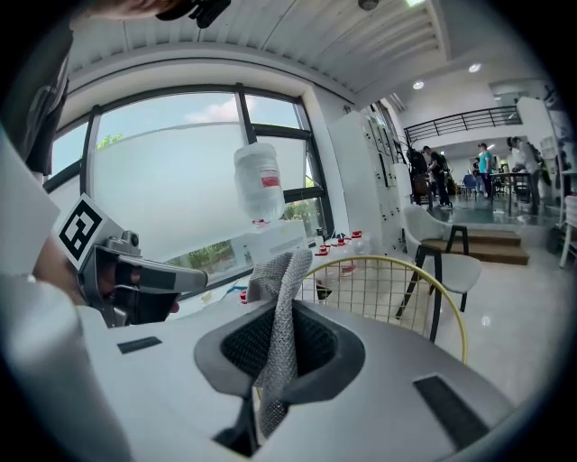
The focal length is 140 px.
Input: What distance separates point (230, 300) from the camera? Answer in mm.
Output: around 893 mm
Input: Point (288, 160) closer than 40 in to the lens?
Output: nope
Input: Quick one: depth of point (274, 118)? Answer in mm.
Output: around 1445 mm
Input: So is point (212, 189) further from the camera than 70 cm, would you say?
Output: yep
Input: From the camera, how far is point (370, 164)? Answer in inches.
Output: around 45.9 in
